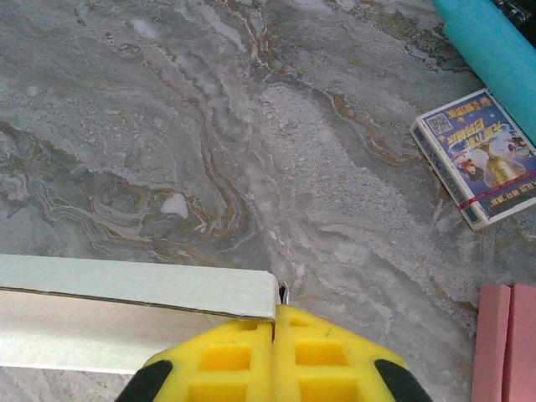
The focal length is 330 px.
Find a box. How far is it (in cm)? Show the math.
Pixel: (481, 155)
Endpoints: (449, 104), (517, 211)
Size in the image = √((517 - 449)² + (211 - 104)²) = 127 px
Real size ≈ 8.6 cm
Distance from the camera = focal length · real size / size in the image = 330 · 8.6 / 127 = 22.3 cm
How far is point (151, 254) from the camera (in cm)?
23.8
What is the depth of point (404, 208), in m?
0.235
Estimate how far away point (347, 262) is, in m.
0.226
